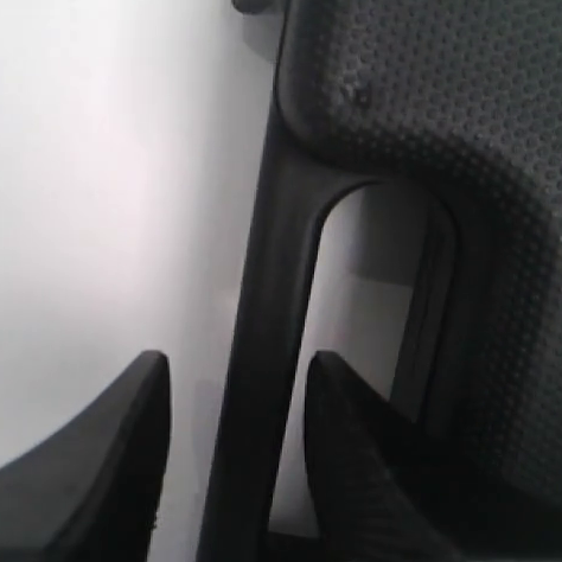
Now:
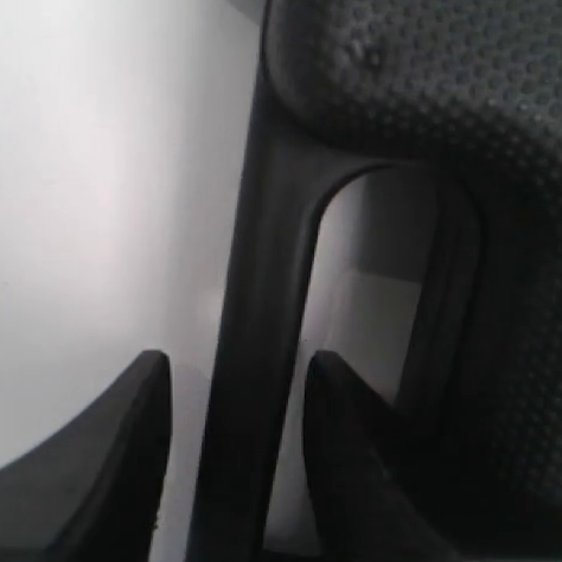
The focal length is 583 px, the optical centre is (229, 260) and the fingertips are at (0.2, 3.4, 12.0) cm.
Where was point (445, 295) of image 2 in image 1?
[429, 294]
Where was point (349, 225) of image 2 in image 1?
[348, 234]
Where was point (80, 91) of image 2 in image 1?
[110, 115]
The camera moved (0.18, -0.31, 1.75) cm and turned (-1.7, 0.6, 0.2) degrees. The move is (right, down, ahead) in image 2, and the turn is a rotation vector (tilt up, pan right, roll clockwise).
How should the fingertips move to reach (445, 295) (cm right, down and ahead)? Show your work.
Same point in image 1: (429, 294)
Lens distortion: small
Without the rotation = (429, 294) rotated by (1.7, -0.6, -0.2) degrees = (422, 276)
Shift in x = 422 - 445 = -23 px
Pixels from centre = 422 - 229 = 193 px
Depth = (focal length * move right - pixels from centre * move ahead) / shift = (583 * 0.18 - 193 * 1.75) / (-23) = (104.94 - 337.75) / (-23) = -232.81 / (-23) = 10.1 cm
Right of the camera = (x - centre x) * depth / focal length = (445 - 229) * 10.1 / 583 = 3.7 cm
Down from the camera = (y - centre y) * depth / focal length = (295 - 260) * 10.1 / 583 = 0.6 cm
Offset = (right, down, depth) - fingertips = (3.7, 0.6, 10.1) - (0.2, 3.4, 12.0) = (3.5, -2.8, -1.9) cm
Between the fingers? no
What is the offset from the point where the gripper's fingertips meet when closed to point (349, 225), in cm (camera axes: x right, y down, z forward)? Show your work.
Same point in image 1: (348, 234)
Lens distortion: small
Without the rotation = (348, 234) rotated by (1.7, -0.6, -0.2) degrees = (342, 216)
Shift in y = 216 - 225 = -9 px, too small to triangulate
Estimated depth: about 13.4 cm
Right of the camera = (x - centre x) * depth / focal length = (349 - 229) * 13.4 / 583 = 2.8 cm
Down from the camera = (y - centre y) * depth / focal length = (225 - 260) * 13.4 / 583 = -0.8 cm
Offset = (right, down, depth) - fingertips = (2.8, -0.8, 13.4) - (0.2, 3.4, 12.0) = (2.6, -4.2, 1.4) cm
Between the fingers? no
